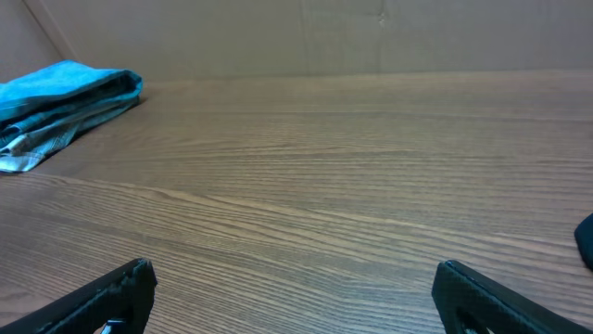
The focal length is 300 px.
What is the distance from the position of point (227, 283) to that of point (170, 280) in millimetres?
59

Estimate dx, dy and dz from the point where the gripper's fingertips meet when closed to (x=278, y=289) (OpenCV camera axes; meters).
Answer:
(-0.013, 0.074, 0.170)

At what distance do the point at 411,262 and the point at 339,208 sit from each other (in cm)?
9.2

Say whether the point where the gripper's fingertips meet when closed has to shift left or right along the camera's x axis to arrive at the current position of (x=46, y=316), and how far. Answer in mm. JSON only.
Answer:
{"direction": "left", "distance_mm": 48}

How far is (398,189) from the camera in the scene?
1.099 ft

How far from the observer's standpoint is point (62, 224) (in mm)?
385

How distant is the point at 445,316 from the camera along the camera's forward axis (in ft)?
0.292

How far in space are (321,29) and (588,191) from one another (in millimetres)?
469

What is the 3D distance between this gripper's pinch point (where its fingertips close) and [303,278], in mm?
186

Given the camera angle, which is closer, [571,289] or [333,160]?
[571,289]

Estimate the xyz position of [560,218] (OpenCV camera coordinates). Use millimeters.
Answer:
(244, 48, 273)

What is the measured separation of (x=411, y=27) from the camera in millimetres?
527

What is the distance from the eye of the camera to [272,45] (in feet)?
2.065

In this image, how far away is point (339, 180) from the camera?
1.194 ft

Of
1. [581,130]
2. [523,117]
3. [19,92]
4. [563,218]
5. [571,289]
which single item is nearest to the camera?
[571,289]

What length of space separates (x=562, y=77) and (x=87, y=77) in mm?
835

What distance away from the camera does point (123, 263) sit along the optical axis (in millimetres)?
316

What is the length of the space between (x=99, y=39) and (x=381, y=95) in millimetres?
723

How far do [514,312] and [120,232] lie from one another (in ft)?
1.275

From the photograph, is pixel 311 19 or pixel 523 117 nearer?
pixel 523 117

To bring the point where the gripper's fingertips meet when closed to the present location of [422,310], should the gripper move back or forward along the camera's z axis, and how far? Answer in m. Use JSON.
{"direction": "forward", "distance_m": 0.135}

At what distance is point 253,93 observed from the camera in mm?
618

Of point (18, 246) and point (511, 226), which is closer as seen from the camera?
point (511, 226)

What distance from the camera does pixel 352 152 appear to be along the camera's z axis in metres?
0.404

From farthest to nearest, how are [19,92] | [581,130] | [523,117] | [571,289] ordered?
[19,92]
[523,117]
[581,130]
[571,289]

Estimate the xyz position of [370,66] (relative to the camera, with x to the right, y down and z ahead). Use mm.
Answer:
(150, -195, 590)

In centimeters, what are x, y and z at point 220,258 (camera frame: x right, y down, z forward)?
(-7.3, 9.3, 30.1)
